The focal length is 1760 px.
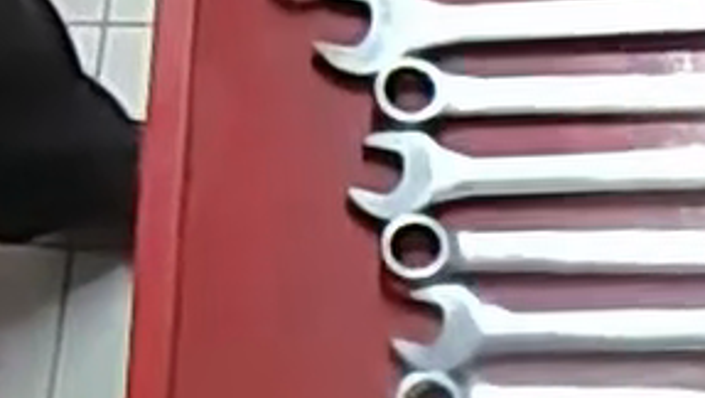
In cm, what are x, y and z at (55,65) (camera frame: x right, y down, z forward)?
(-21.2, -9.6, 128.7)

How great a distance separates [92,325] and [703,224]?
0.869 m

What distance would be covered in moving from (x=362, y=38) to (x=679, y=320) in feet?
0.572

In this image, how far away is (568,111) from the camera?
27.78 inches

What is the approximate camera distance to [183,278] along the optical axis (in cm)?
72.0

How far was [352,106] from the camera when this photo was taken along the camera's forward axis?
2.358 feet

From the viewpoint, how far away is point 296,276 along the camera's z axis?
0.706 metres

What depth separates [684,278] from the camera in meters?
0.675

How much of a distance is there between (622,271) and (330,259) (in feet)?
0.380

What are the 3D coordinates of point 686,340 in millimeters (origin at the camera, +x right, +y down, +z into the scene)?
(127, 54, 665)

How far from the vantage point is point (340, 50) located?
722 millimetres

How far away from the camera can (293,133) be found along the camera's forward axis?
0.729 meters

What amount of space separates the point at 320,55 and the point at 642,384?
18.9 centimetres

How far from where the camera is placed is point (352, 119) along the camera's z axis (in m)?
0.718

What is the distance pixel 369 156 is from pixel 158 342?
0.110 meters

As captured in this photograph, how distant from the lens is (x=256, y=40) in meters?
0.747

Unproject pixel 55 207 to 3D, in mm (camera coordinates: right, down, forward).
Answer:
(-226, 6, 1383)

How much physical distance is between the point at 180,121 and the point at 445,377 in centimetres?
16.6
